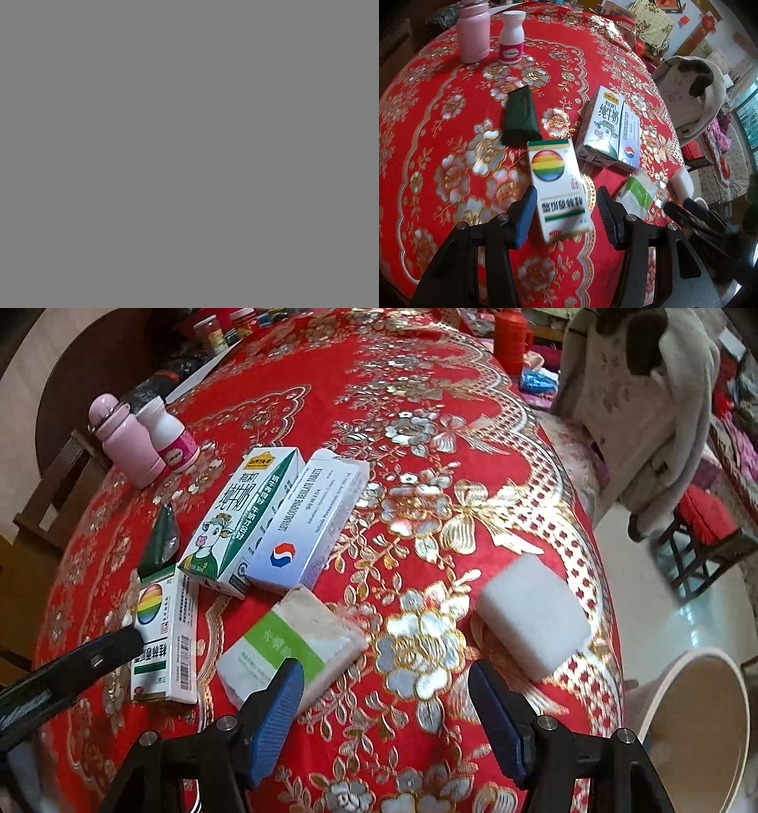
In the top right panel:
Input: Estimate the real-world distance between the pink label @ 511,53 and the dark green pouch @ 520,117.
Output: roughly 6.1 inches
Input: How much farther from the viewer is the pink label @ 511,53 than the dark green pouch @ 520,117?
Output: Roughly 1.7 inches farther from the camera.
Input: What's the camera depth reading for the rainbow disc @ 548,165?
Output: Close to 5.7 inches.
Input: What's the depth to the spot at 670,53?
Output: Somewhere near 71.8 inches.
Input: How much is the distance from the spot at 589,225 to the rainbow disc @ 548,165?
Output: Roughly 2.9 inches in a straight line.
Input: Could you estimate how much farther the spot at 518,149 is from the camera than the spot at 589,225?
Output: The spot at 518,149 is 1.5 inches farther back.
